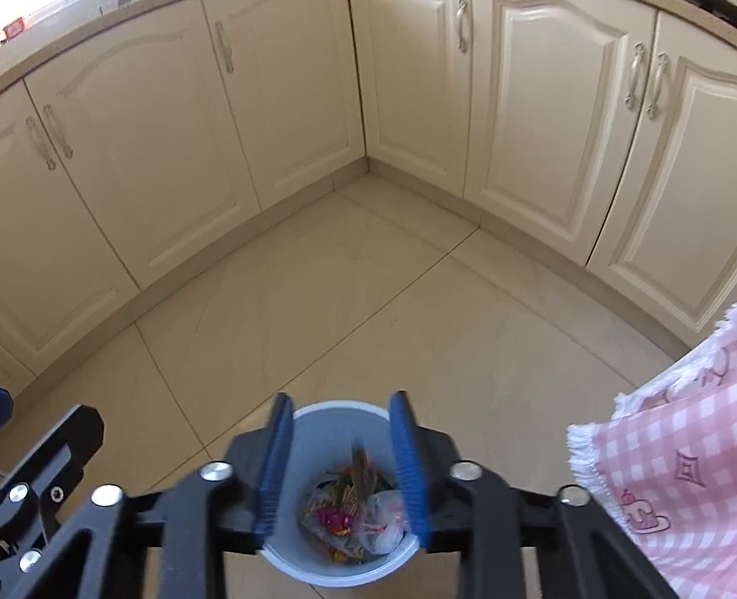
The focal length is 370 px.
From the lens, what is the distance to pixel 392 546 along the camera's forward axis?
483 millimetres

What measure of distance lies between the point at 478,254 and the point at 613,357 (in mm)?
470

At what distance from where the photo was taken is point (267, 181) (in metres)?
1.014

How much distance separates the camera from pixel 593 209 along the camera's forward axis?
0.725 m

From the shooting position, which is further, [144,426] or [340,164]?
[340,164]

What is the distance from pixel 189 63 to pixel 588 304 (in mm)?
1160

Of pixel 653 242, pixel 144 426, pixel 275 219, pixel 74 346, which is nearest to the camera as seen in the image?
pixel 653 242

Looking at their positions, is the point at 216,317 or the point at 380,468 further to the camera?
the point at 216,317

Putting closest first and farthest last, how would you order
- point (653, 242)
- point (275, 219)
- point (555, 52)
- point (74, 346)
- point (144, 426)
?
1. point (555, 52)
2. point (653, 242)
3. point (144, 426)
4. point (74, 346)
5. point (275, 219)

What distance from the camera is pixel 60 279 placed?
675 millimetres

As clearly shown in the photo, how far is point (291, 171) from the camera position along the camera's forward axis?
105.8 cm

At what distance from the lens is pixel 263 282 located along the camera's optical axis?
98.8 cm

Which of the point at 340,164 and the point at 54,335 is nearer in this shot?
the point at 54,335

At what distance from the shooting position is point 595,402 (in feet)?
2.280

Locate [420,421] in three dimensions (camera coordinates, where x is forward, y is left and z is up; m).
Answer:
(0.712, -0.108, -0.244)

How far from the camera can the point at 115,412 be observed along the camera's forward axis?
739 millimetres

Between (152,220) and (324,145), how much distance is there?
0.571 metres

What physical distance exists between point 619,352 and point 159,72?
4.175 feet

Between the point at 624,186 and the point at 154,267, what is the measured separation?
1.174 metres

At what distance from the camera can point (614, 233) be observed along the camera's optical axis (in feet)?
2.338

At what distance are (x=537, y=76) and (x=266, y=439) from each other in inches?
33.34

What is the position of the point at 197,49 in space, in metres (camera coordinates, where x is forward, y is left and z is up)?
(0.636, 0.378, 0.582)

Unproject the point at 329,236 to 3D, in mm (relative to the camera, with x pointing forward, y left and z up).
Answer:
(1096, 114, 191)
